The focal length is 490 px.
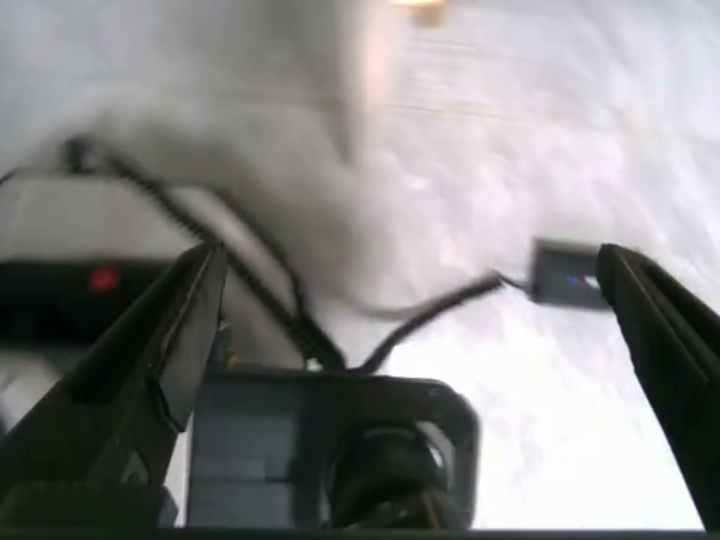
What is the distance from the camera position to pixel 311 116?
81.1 cm

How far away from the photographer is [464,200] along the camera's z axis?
813 millimetres

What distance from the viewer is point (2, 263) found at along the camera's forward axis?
0.554 metres

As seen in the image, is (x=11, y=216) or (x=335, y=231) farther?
(x=335, y=231)

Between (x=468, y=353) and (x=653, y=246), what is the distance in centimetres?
36.2

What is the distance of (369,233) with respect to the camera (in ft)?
2.690

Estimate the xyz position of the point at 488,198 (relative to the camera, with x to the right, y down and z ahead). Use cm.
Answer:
(21.4, -11.8, 81.2)

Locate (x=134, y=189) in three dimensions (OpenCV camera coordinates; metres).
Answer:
(-0.278, -0.099, 0.621)

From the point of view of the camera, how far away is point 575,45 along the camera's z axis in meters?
0.800

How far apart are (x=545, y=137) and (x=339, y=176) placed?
0.346 metres

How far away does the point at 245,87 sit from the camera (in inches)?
31.97

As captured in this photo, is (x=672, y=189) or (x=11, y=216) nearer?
(x=11, y=216)

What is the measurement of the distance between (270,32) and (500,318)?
23.85 inches

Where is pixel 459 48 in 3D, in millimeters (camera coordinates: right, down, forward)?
(165, -364, 803)

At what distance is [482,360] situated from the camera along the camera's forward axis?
827 millimetres

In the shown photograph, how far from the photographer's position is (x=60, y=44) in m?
0.816

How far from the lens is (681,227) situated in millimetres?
815

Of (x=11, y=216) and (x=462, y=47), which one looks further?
(x=462, y=47)

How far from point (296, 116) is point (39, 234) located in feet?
1.350

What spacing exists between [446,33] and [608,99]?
292 mm

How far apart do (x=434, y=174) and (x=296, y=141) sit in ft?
0.764
